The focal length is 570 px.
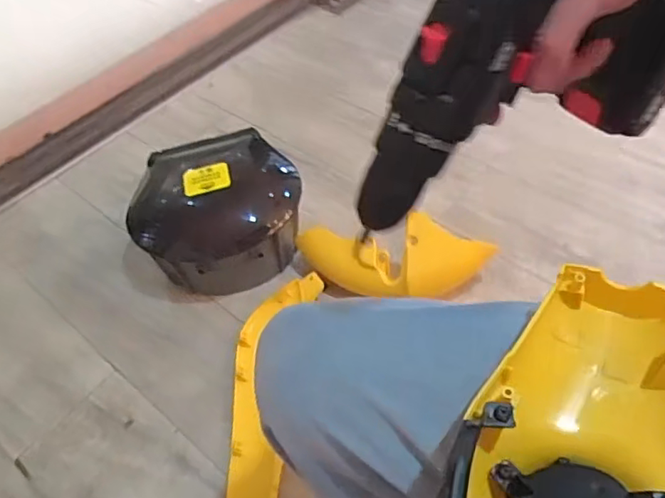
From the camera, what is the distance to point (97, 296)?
1.039m

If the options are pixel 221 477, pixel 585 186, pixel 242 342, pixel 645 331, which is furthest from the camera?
pixel 585 186

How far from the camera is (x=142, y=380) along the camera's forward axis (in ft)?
3.071

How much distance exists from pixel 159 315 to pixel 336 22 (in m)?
0.969

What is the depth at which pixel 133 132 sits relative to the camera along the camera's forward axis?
1.304 meters

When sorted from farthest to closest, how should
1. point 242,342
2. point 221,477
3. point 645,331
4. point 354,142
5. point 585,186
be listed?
point 354,142, point 585,186, point 242,342, point 221,477, point 645,331

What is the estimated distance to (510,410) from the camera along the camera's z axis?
0.319 metres

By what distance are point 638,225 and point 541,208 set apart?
0.570ft

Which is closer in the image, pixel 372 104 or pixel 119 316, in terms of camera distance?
pixel 119 316

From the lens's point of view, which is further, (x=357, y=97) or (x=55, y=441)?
(x=357, y=97)

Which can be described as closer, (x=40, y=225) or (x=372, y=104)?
(x=40, y=225)

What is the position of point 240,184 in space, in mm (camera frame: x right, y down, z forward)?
(-165, -115, 1024)

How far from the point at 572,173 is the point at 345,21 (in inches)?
30.44

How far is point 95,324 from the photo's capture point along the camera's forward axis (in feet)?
3.288

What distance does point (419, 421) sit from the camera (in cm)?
36.6

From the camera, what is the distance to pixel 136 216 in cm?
102.7

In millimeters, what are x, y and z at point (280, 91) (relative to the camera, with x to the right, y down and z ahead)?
(-129, -388, 1408)

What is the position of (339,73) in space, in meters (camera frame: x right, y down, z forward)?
(0.019, -0.439, 1.432)

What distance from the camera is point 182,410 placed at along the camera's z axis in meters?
0.901

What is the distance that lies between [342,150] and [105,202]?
0.523 meters

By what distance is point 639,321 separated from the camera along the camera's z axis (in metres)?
0.377

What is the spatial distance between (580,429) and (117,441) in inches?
28.80

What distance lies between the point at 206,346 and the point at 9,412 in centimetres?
31.7
